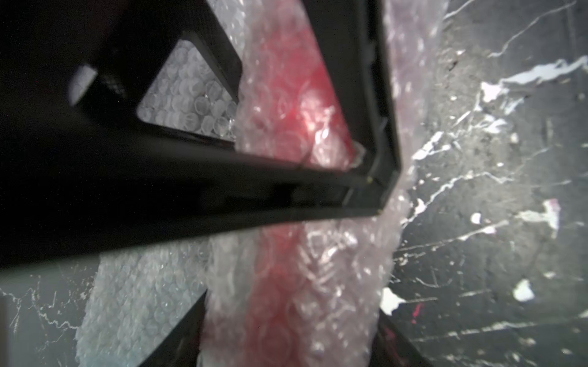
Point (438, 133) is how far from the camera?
9.3 cm

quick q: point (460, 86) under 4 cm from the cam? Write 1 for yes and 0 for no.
0

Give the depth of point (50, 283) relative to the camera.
19.3 cm

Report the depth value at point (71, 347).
18.4 cm

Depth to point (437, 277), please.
9.4 cm

